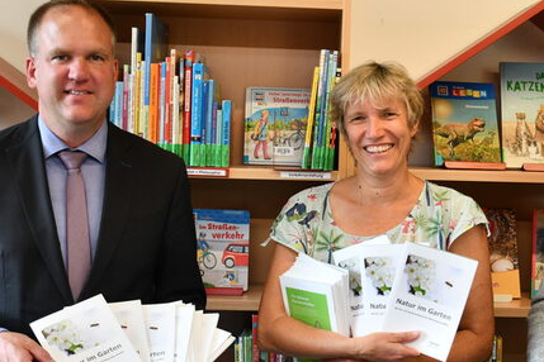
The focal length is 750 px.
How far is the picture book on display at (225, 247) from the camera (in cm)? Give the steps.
Edge pixels: (221, 209), (221, 294)
Real size ≈ 33.1 cm
Apparent size = 294 - 209 = 85 px
Depth = focal length · real size / apparent size = 750 · 33.1 / 85 = 292.1 cm
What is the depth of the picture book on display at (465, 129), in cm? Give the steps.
Edge pixels: (465, 82), (465, 162)
Real size ≈ 32.3 cm
Apparent size = 162 - 82 = 80 px
Depth = focal length · real size / apparent size = 750 · 32.3 / 80 = 302.8 cm
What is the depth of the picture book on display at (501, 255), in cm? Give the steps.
Edge pixels: (499, 208), (509, 301)
Real size ≈ 37.2 cm
Apparent size = √((509 - 499)² + (301 - 208)²) = 94 px
Depth = focal length · real size / apparent size = 750 · 37.2 / 94 = 296.8 cm
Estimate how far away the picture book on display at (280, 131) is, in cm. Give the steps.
Edge pixels: (277, 88), (277, 166)
Real size ≈ 30.7 cm
Apparent size = 166 - 88 = 78 px
Depth = focal length · real size / apparent size = 750 · 30.7 / 78 = 295.2 cm
